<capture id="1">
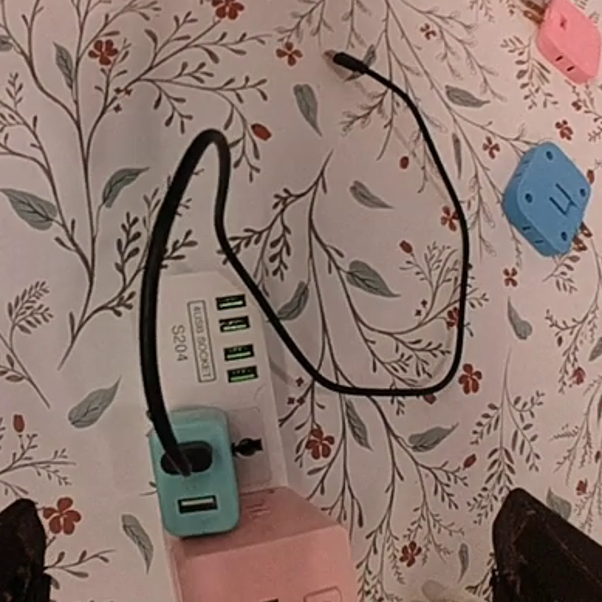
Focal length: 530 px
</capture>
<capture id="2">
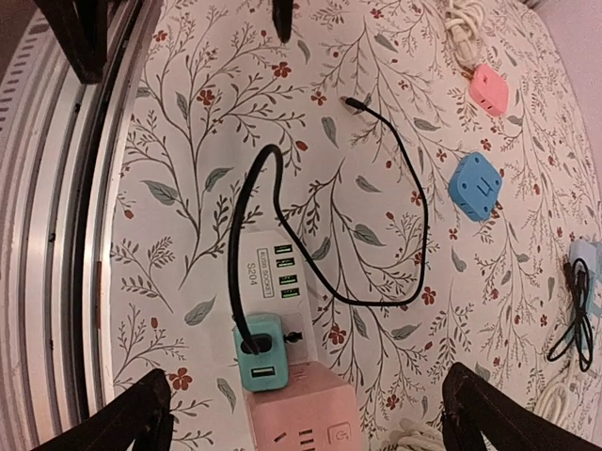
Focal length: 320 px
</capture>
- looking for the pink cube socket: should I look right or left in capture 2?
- Right
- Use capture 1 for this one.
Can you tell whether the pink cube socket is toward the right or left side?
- Right
